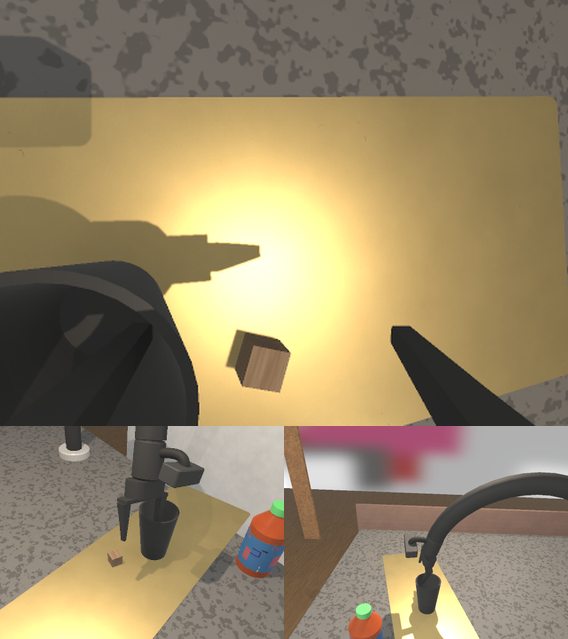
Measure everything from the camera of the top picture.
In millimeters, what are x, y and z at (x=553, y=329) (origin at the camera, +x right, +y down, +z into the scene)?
(199, 86, 258)

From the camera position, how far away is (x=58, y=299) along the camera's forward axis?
15.1cm

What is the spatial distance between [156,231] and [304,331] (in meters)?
0.100

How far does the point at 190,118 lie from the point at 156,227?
59mm

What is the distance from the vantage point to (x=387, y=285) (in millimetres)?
215

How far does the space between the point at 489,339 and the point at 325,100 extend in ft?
0.644

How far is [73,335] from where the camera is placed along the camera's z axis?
0.516ft

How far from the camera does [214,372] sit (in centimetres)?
18.1

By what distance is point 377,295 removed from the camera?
21.3 cm

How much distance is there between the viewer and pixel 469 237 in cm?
23.5

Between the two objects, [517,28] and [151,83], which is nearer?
[151,83]

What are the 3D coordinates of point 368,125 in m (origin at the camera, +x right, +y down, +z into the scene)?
(0.051, -0.053, 0.211)

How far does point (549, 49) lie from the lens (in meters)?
0.259

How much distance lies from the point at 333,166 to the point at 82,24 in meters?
0.146

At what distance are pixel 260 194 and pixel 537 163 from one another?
20.6 centimetres

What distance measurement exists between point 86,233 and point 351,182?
0.146m

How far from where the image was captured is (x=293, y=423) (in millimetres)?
195

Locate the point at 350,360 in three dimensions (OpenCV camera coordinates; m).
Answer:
(0.040, 0.089, 0.207)

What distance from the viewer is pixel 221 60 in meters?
0.185
